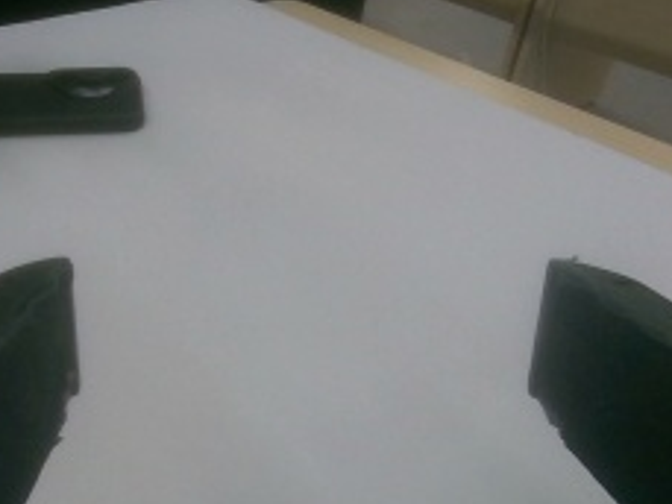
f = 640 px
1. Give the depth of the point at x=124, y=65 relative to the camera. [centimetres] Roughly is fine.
46
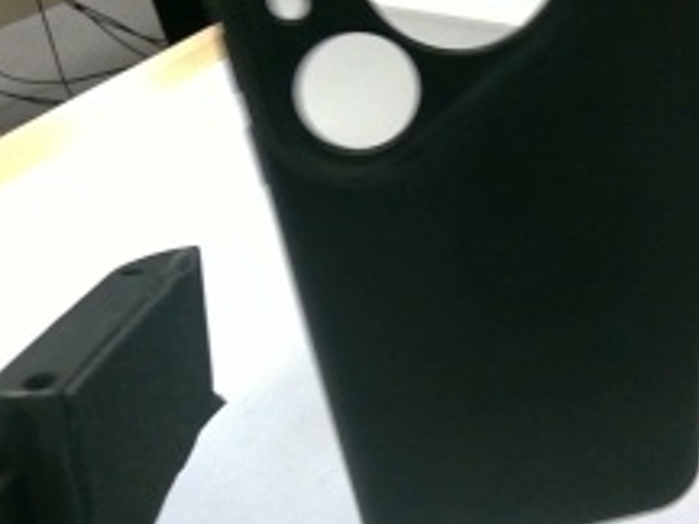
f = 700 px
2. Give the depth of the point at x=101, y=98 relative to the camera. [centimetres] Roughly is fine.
53
